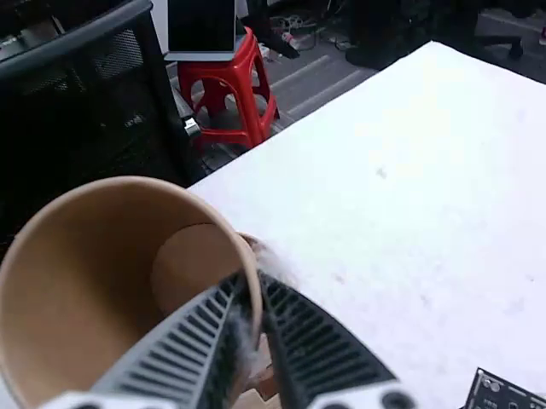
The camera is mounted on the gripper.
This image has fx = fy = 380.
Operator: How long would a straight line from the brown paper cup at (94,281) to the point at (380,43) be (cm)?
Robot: 205.0 cm.
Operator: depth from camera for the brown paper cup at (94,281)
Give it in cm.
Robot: 15.7 cm.
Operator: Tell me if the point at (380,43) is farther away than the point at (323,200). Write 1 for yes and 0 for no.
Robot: 1
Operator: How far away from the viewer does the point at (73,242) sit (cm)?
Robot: 14.5 cm.
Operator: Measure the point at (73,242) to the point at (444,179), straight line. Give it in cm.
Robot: 42.2 cm.
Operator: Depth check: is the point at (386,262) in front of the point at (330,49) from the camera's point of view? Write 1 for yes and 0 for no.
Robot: 1
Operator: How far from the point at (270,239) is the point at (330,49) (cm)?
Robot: 195.0 cm.
